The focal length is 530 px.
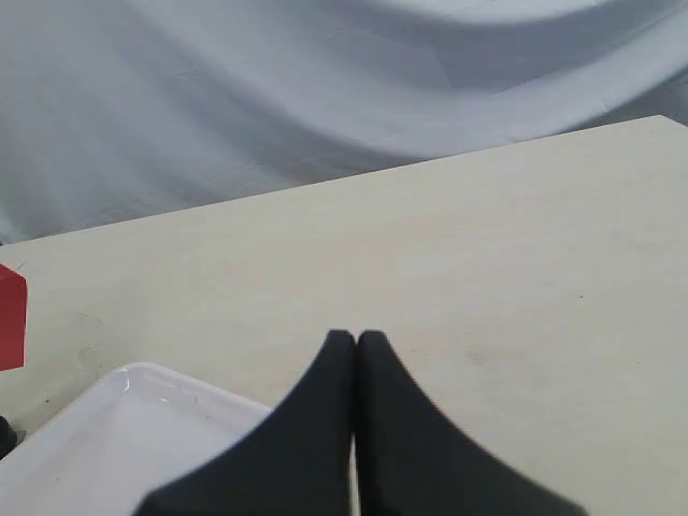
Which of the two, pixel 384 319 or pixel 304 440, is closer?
pixel 304 440

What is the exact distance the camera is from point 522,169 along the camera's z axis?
608 millimetres

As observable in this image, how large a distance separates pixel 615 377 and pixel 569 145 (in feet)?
1.23

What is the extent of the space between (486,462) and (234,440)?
1.017 ft

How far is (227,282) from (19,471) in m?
0.22

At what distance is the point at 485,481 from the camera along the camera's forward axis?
0.204ft

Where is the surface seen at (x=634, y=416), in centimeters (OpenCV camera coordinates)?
(16.9, 10.4, 31.1)

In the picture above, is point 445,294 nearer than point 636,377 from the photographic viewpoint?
No

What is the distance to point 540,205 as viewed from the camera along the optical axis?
532mm

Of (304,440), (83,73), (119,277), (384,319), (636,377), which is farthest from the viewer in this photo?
(83,73)

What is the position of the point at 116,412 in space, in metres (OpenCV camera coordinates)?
(-0.164, 0.127, 0.387)

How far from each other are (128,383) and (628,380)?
34.9 cm

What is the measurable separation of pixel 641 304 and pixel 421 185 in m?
0.29

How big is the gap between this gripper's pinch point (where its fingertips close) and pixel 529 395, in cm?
25.5

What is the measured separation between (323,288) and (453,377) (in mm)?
157

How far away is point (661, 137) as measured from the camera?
61.3 centimetres

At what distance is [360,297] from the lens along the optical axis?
0.46 meters

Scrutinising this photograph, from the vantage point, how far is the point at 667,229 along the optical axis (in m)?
0.46

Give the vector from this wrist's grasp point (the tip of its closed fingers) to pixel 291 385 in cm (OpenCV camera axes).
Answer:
(-3.8, 7.3, 26.0)

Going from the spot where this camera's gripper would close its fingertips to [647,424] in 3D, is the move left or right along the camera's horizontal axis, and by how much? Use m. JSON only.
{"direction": "right", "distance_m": 0.172}

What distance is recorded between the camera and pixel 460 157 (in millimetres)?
669

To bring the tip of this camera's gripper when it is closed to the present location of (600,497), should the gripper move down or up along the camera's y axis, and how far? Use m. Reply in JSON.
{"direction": "down", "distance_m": 0.100}

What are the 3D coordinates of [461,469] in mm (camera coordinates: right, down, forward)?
(14, 28, 65)

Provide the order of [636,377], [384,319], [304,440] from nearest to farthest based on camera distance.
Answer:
1. [304,440]
2. [636,377]
3. [384,319]

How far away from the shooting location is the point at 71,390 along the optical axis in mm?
422

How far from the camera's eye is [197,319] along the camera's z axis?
1.551 feet
